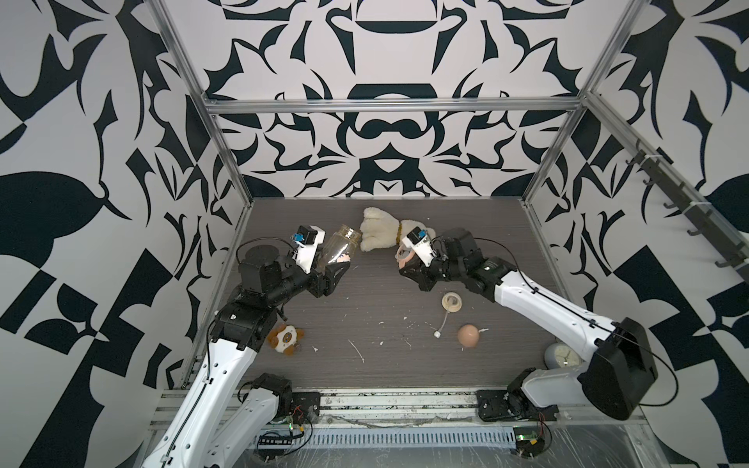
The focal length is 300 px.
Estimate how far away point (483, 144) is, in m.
1.087
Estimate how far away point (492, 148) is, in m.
1.099
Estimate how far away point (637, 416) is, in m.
0.761
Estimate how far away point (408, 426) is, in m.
0.735
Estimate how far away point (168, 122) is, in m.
0.806
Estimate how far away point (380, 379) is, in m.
0.804
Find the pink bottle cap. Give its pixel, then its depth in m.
(468, 335), 0.841 m
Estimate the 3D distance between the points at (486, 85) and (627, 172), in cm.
46.0
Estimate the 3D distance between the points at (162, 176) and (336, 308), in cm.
61.1
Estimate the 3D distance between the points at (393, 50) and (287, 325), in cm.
84.9
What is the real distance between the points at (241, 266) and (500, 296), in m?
0.469
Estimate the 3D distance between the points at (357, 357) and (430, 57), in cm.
88.7
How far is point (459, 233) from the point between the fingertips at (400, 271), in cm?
22.5
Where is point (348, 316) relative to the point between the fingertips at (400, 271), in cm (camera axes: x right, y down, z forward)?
-14.9, 15.8, 12.4
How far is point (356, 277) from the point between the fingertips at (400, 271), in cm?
25.9
